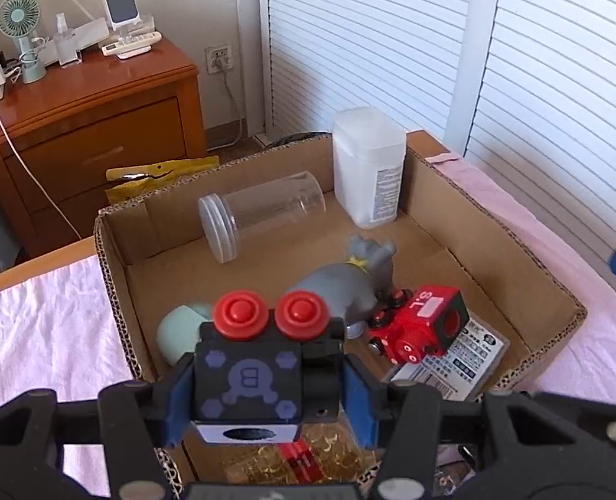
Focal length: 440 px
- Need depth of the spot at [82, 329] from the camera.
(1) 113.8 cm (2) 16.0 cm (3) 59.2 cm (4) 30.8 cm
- 4
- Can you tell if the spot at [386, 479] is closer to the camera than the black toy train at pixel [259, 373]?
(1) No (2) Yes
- 2
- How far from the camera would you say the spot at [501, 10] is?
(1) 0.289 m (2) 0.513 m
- 2
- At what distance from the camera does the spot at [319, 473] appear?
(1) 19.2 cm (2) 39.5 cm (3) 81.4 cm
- 1
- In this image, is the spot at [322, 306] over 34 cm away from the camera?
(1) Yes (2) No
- 2
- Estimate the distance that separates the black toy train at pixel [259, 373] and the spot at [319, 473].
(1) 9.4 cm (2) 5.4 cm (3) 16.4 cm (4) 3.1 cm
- 1
